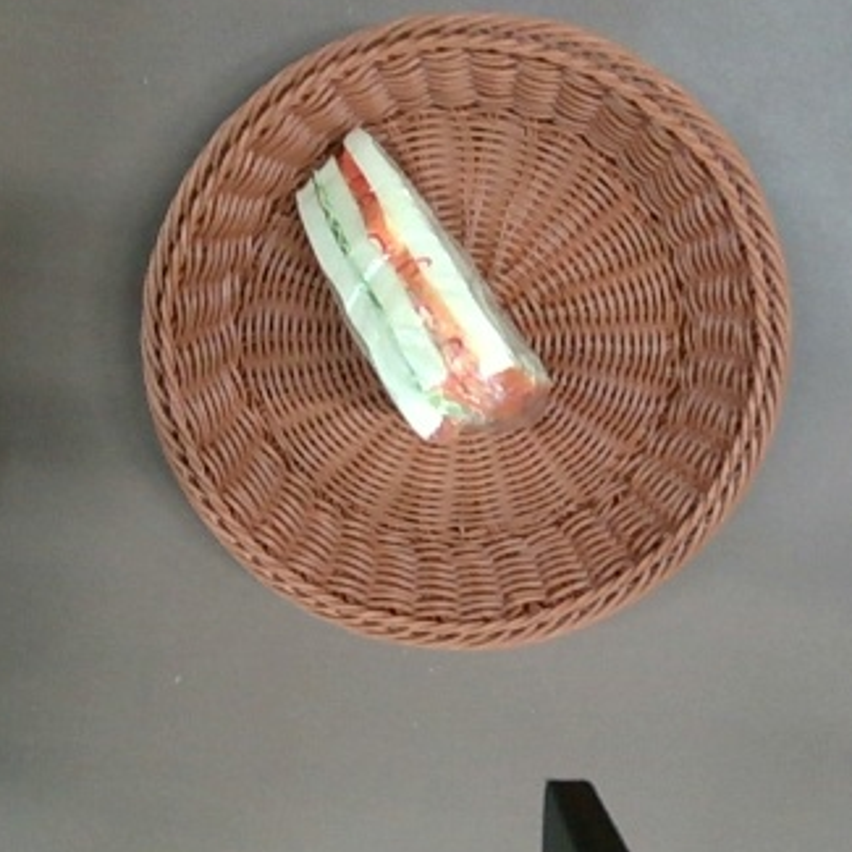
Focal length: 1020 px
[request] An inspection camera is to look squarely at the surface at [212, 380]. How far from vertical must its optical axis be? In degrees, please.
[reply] 58
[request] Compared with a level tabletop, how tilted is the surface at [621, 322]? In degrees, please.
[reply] 6
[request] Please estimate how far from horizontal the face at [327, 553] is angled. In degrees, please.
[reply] 54
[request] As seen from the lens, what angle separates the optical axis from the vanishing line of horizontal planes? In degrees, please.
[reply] 75
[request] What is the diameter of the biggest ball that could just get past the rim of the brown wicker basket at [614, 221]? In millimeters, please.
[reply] 276
